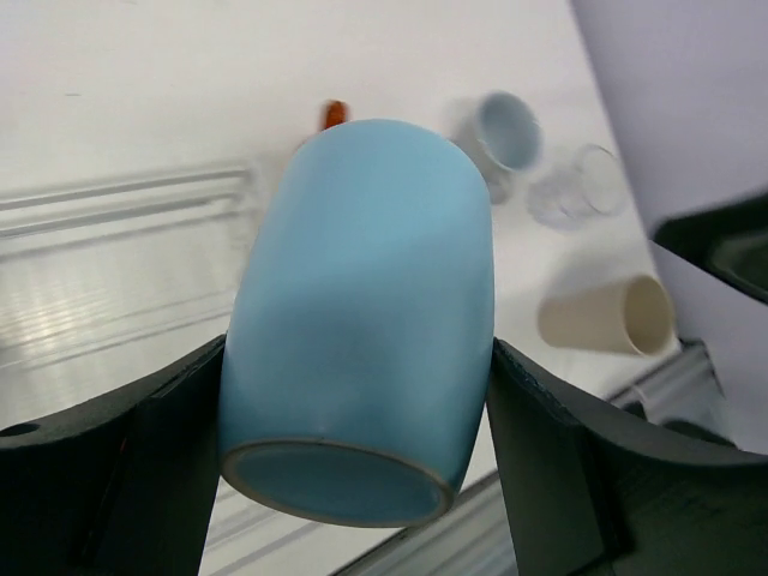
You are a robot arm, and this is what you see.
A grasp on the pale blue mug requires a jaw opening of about 67 millimeters.
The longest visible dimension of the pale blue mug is 119 millimeters.
